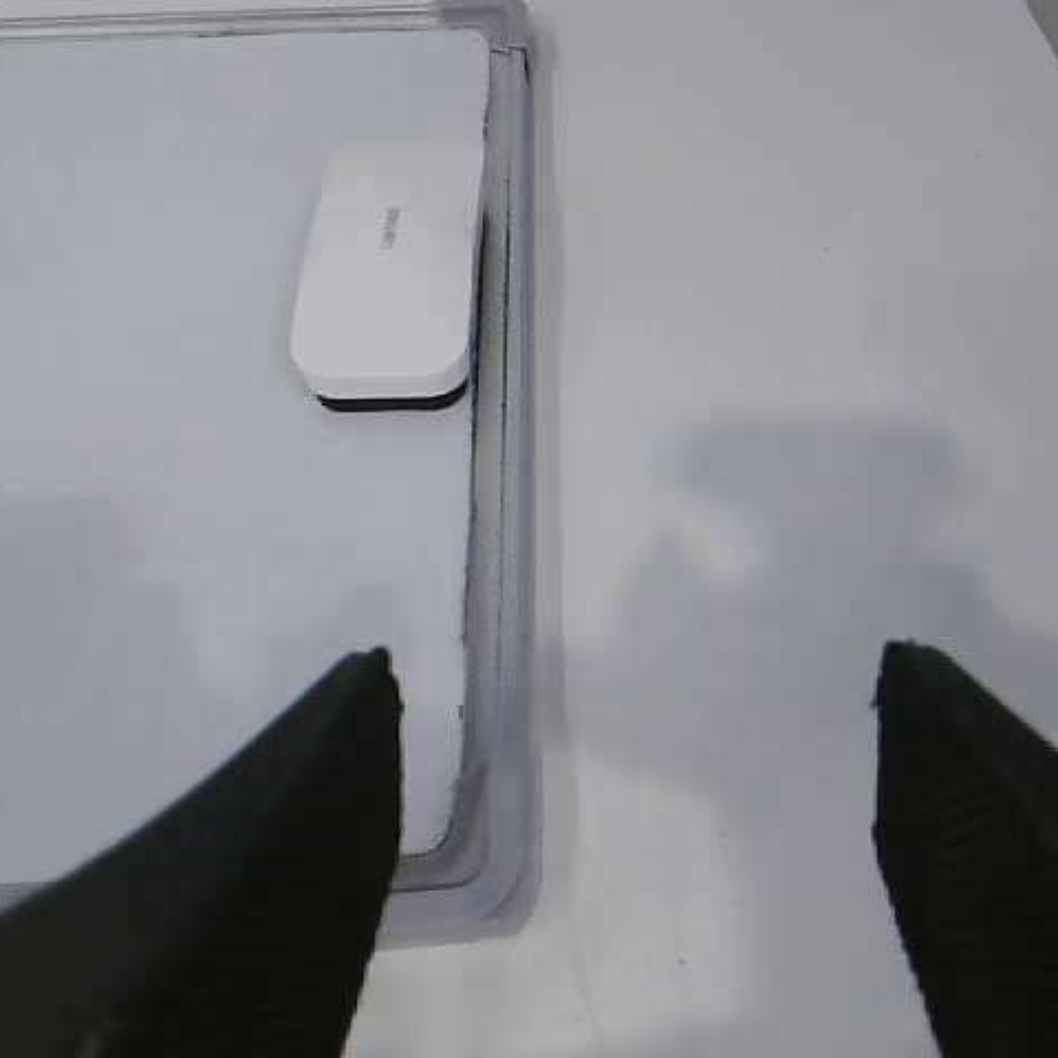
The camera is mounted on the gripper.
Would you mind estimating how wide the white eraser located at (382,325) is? 6.1 cm.
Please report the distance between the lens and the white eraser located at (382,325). 37.3 cm.
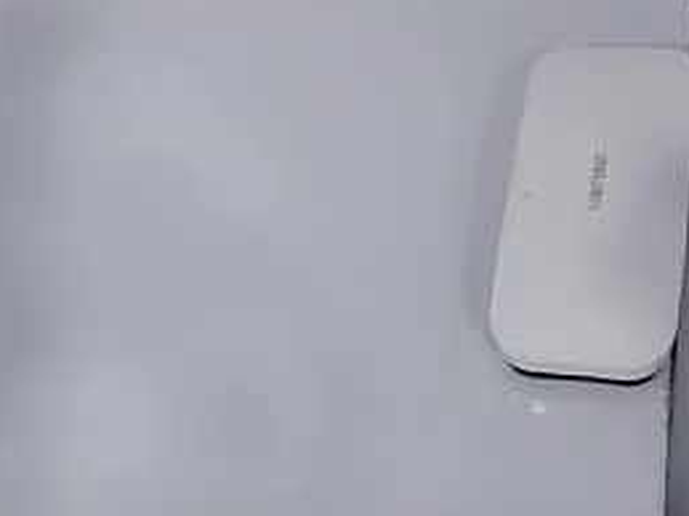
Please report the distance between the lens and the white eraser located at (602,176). 45.1 cm.
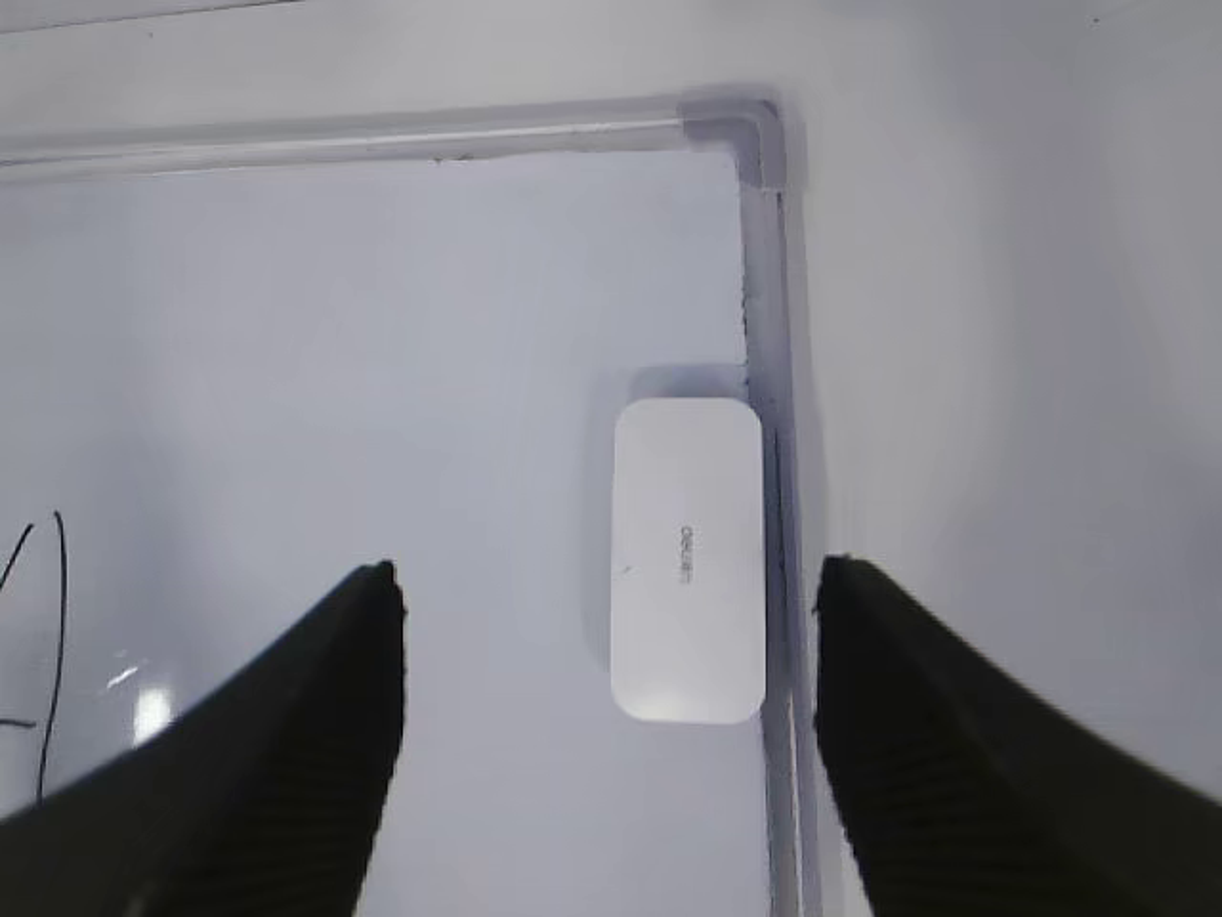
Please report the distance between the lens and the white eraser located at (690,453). 38.7 cm.
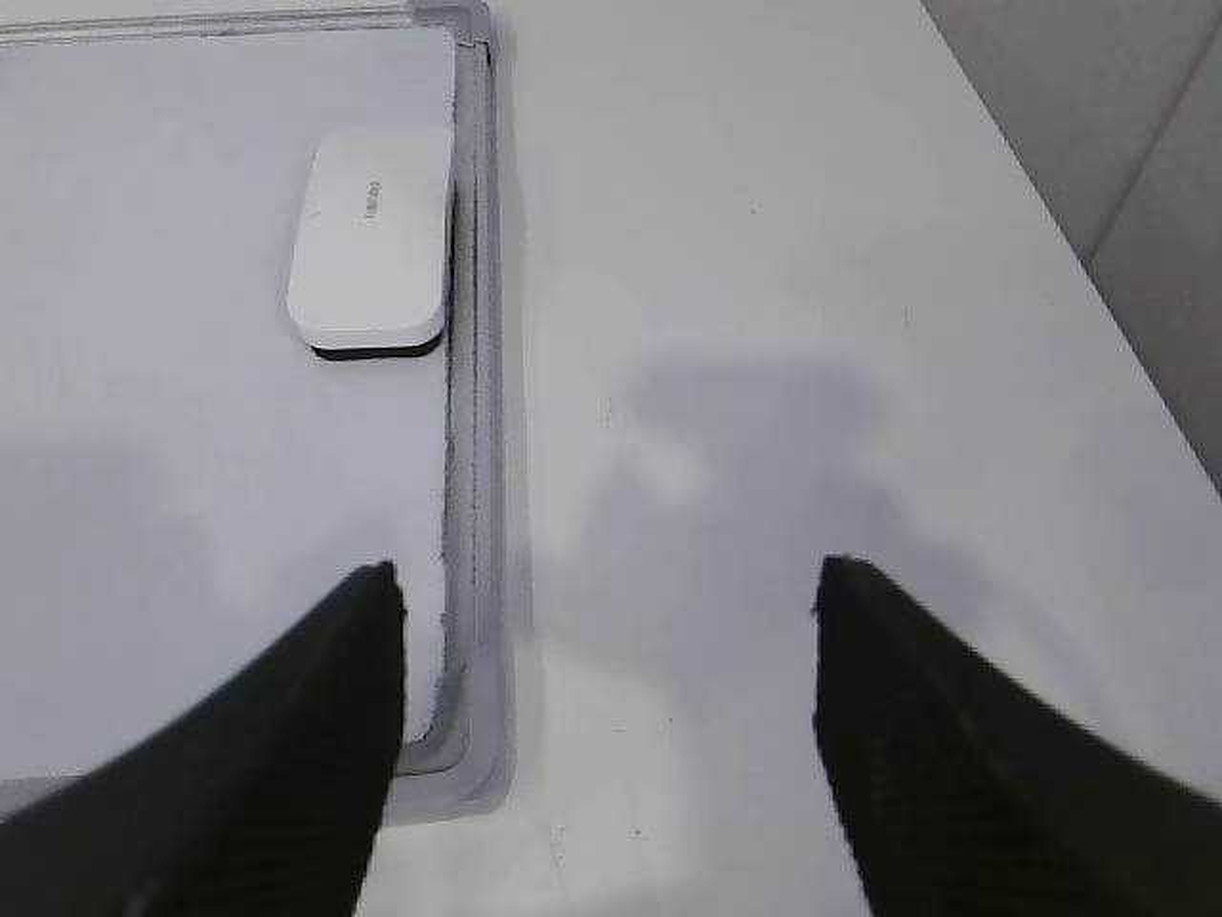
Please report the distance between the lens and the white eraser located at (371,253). 38.1 cm.
